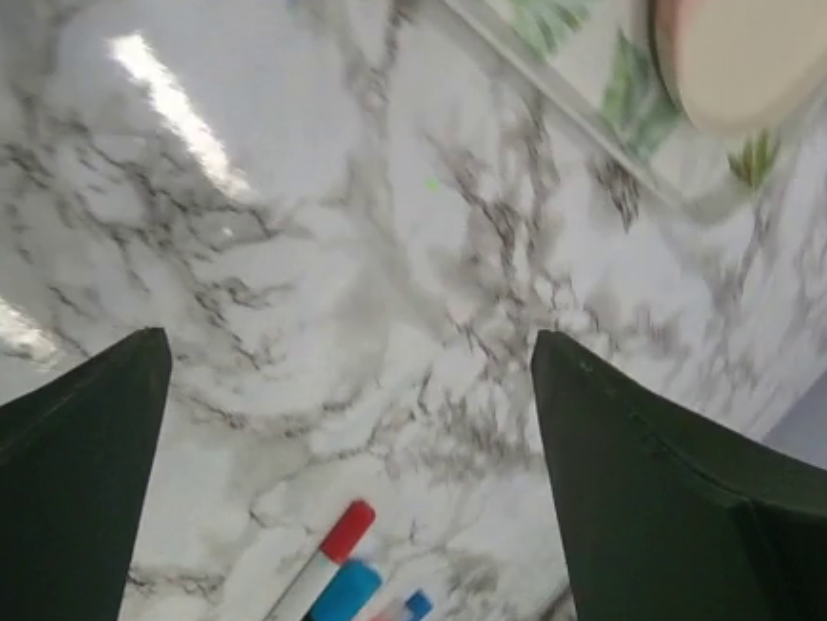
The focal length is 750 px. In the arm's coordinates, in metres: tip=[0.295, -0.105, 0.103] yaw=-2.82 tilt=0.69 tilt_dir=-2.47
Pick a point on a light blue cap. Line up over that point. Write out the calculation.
Light blue cap: at (349, 591)
Going straight down, the gripper lands at: (159, 170)
Offset right in the image ≈ 0.045 m
Offset up in the image ≈ -0.257 m
Image right, in the arm's axes = (cos(yaw), sin(yaw)) = (cos(-2.82), sin(-2.82)) = (-0.949, -0.316)
Image up, in the arm's axes = (-sin(yaw), cos(yaw)) = (0.316, -0.949)
Move = offset right × image right + offset up × image up = 0.045 × (-0.949, -0.316) + (-0.257) × (0.316, -0.949) = (-0.124, 0.230) m
New position = tip + move = (0.295, -0.105) + (-0.124, 0.230) = (0.171, 0.125) m
Distance to move = √((-0.124)² + 0.230²) = 0.261 m
Lined up before the move (within 0.02 m)? 0.261 ≥ 0.02, so no
